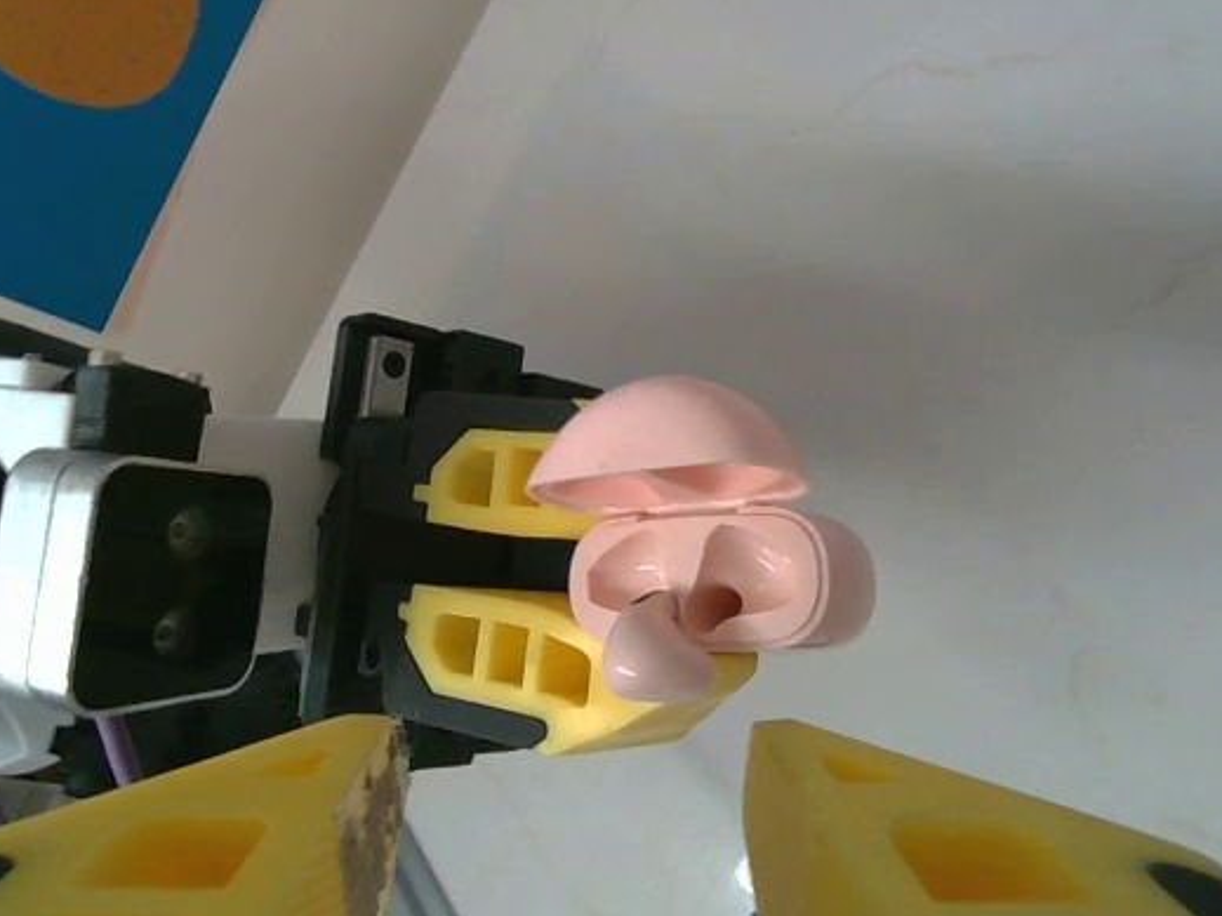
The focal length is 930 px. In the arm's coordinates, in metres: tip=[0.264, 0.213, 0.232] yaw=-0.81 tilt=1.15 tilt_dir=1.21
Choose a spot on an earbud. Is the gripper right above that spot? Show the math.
Earbud: pixel (653, 648)
Where the gripper would land: (1174, 867)
Error right in the picture ≈ -0.017 m
Error up in the picture ≈ 0.022 m
Picture right, in the arm's axes = (cos(yaw), sin(yaw)) = (cos(-0.81), sin(-0.81)) = (0.689, -0.724)
Picture up, in the arm's axes = (-sin(yaw), cos(yaw)) = (0.724, 0.689)
Move = error right * picture right + error up * picture up = -0.017 * (0.689, -0.724) + 0.022 * (0.724, 0.689) = (0.004, 0.027) m
New position = tip + move = (0.264, 0.213) + (0.004, 0.027) = (0.268, 0.240) m
Length of the move = sqrt(0.004^2 + 0.027^2) = 0.027 m
Lined up (within 0.02 m)? 0.027 >= 0.02, so no
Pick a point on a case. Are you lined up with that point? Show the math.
Case: pixel (742, 545)
Where the gripper would land: (1174, 867)
Error right in the picture ≈ -0.007 m
Error up in the picture ≈ 0.038 m
Picture right, in the arm's axes = (cos(yaw), sin(yaw)) = (cos(-0.81), sin(-0.81)) = (0.689, -0.724)
Picture up, in the arm's axes = (-sin(yaw), cos(yaw)) = (0.724, 0.689)
Move = error right * picture right + error up * picture up = -0.007 * (0.689, -0.724) + 0.038 * (0.724, 0.689) = (0.023, 0.031) m
New position = tip + move = (0.264, 0.213) + (0.023, 0.031) = (0.287, 0.244) m
Length of the move = sqrt(0.023^2 + 0.031^2) = 0.039 m
Lined up (within 0.02 m)? 0.039 >= 0.02, so no
